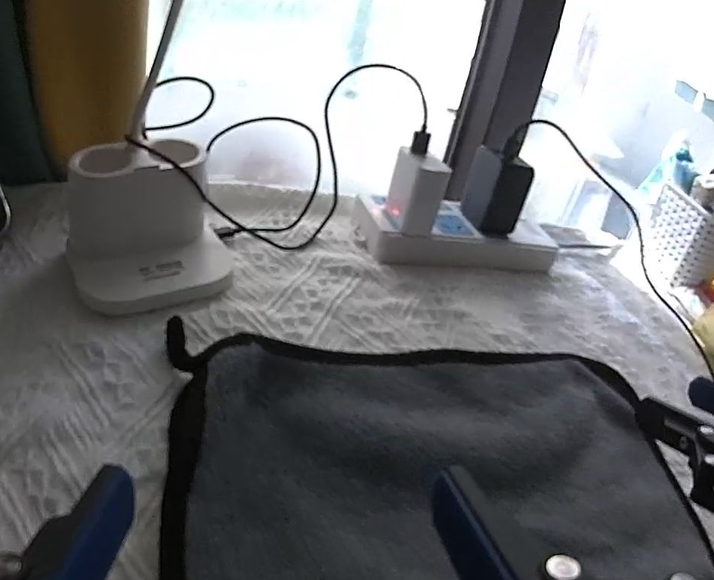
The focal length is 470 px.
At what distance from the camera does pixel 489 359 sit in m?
0.283

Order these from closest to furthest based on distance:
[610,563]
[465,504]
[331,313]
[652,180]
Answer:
1. [465,504]
2. [610,563]
3. [331,313]
4. [652,180]

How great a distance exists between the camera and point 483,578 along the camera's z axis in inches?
3.06

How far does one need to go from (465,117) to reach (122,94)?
40.5 cm

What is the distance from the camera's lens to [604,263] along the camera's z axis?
0.485 metres

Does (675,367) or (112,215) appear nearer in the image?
(112,215)

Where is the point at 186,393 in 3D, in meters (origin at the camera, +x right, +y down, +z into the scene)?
(-0.081, 0.048, 0.206)

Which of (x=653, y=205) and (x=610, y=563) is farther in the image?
(x=653, y=205)

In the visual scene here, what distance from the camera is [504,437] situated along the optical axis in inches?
8.87

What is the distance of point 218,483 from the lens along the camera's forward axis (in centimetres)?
16.7

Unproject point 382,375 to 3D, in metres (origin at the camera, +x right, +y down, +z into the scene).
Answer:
(0.014, 0.046, 0.248)

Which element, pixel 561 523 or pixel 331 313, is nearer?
pixel 561 523

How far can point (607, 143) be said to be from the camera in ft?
2.071

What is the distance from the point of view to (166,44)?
23.2cm

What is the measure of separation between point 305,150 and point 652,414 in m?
0.411

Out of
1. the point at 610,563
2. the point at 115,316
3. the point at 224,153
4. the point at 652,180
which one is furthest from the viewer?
the point at 652,180

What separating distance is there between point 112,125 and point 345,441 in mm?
295

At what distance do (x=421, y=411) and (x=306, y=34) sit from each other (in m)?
0.401

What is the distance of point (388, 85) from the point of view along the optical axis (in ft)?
1.669

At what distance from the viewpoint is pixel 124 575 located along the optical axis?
133mm

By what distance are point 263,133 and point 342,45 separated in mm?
134

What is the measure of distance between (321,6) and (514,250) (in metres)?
0.312

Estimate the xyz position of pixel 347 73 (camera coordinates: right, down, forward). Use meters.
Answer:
(-0.003, -0.232, 0.458)
